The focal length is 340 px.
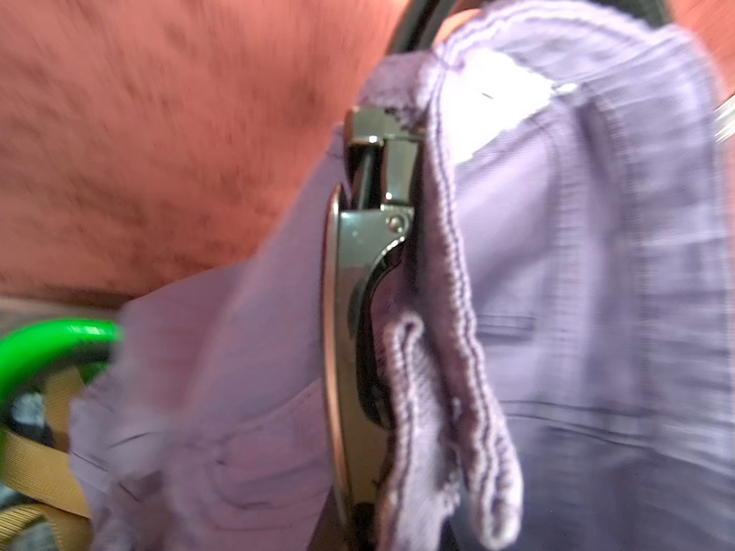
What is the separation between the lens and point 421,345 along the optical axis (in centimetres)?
7.4

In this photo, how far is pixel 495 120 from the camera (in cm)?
12.1

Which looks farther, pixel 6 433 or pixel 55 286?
pixel 55 286

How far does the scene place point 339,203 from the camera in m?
0.076

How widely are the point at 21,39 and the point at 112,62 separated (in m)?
0.054

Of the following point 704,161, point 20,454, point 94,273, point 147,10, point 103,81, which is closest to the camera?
point 704,161

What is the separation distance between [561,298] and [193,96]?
13.52 inches

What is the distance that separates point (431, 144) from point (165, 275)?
519mm

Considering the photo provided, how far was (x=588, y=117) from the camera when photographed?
0.129m

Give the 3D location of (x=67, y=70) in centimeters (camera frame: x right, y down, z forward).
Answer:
(-24.2, -15.6, 28.1)

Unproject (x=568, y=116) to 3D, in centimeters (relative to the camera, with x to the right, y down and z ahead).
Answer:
(8.1, -6.0, 13.0)

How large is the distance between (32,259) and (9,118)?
191 mm

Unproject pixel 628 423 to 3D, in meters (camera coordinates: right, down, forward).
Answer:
(0.115, 0.061, 0.142)

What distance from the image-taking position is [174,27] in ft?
0.895

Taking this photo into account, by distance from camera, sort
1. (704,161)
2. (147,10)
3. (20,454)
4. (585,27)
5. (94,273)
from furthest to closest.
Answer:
(94,273) → (20,454) → (147,10) → (704,161) → (585,27)

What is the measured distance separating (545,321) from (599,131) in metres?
0.077

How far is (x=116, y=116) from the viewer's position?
1.040 feet

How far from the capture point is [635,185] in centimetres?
13.1

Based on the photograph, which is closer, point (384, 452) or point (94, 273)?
point (384, 452)

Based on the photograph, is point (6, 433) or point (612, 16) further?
point (6, 433)

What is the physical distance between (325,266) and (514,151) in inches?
3.97

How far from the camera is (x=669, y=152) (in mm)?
124

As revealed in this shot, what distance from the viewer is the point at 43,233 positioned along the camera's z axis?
40.0cm
